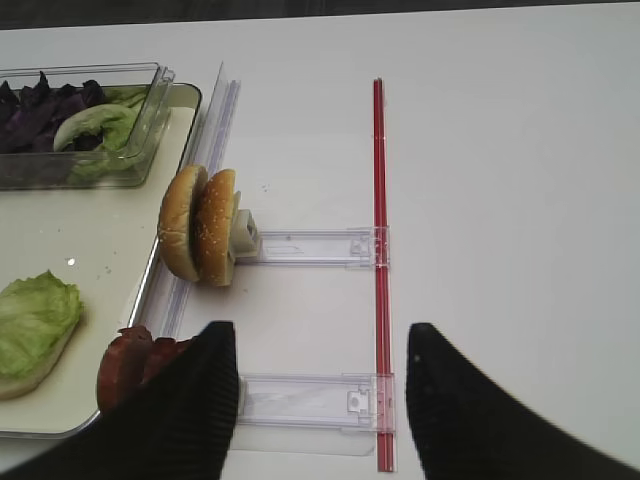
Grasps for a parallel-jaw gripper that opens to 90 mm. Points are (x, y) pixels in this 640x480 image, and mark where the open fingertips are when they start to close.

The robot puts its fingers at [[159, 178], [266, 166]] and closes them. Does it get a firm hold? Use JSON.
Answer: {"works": false, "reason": "slips"}

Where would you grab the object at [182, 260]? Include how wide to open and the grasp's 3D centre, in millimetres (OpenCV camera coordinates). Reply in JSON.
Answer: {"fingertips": [[150, 234], [253, 216]], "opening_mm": 77, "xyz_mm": [-89, 0, 361]}

